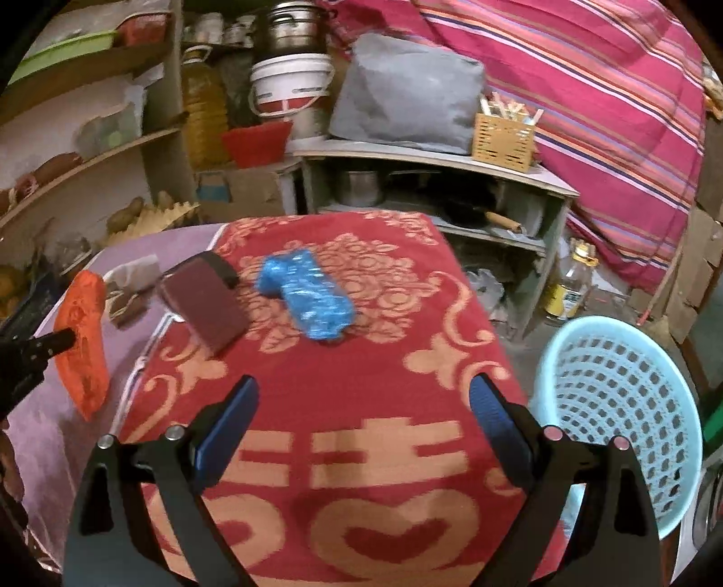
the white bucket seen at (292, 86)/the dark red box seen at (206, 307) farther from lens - The white bucket
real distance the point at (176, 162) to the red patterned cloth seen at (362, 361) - 34.0 inches
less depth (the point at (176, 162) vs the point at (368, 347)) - The point at (368, 347)
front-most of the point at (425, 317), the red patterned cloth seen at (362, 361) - The red patterned cloth seen at (362, 361)
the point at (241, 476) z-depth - 5.6 inches
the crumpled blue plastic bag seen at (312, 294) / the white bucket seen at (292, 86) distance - 33.9 inches
